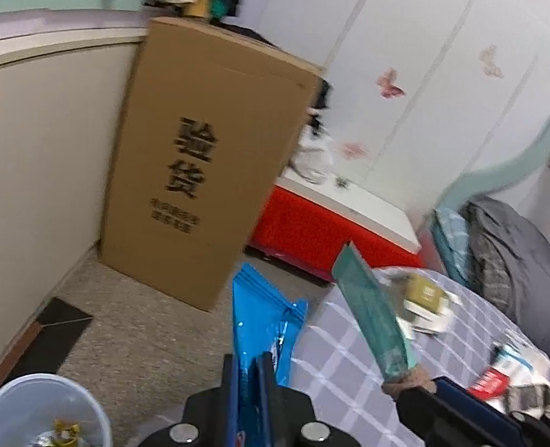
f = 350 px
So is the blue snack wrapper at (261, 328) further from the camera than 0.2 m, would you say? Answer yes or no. no
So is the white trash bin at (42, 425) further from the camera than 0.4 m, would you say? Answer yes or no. yes
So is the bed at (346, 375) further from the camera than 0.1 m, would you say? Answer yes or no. yes
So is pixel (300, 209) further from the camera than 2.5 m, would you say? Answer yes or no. no
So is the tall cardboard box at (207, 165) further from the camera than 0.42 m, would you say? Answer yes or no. yes
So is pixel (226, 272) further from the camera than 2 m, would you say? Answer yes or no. no
